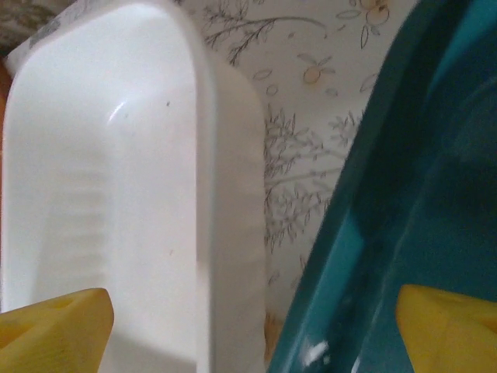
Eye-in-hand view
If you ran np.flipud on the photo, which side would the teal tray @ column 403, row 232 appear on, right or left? Right
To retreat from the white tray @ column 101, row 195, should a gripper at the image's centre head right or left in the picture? Right
